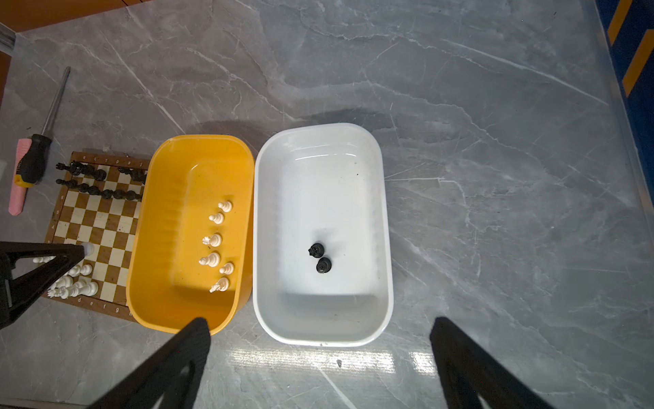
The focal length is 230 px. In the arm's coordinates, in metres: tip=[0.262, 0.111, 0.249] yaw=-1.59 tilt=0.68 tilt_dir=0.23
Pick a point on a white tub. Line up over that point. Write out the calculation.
White tub: at (318, 171)
Spot straight below the gripper: (349, 268)
Error right in the image ≈ -0.043 m
Error up in the image ≈ 0.135 m
Image right, in the arm's axes = (cos(yaw), sin(yaw)) = (cos(-1.59), sin(-1.59)) = (-0.019, -1.000)
Image up, in the arm's axes = (-sin(yaw), cos(yaw)) = (1.000, -0.019)
Move = error right × image right + error up × image up = -0.043 × (-0.019, -1.000) + 0.135 × (1.000, -0.019) = (0.136, 0.040) m
New position = tip + move = (0.262, 0.111) + (0.136, 0.040) = (0.398, 0.151) m
Length of the move = √(0.136² + 0.040²) = 0.142 m
Already lined up (within 0.02 m)? 0.142 ≥ 0.02, so no
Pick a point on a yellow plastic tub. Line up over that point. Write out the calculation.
Yellow plastic tub: at (201, 172)
Spot straight below the gripper: (349, 268)
Error right in the image ≈ -0.244 m
Error up in the image ≈ 0.143 m
Image right, in the arm's axes = (cos(yaw), sin(yaw)) = (cos(-1.59), sin(-1.59)) = (-0.019, -1.000)
Image up, in the arm's axes = (-sin(yaw), cos(yaw)) = (1.000, -0.019)
Move = error right × image right + error up × image up = -0.244 × (-0.019, -1.000) + 0.143 × (1.000, -0.019) = (0.148, 0.241) m
New position = tip + move = (0.262, 0.111) + (0.148, 0.241) = (0.410, 0.352) m
Length of the move = √(0.148² + 0.241²) = 0.283 m
Already lined up (within 0.02 m)? 0.283 ≥ 0.02, so no
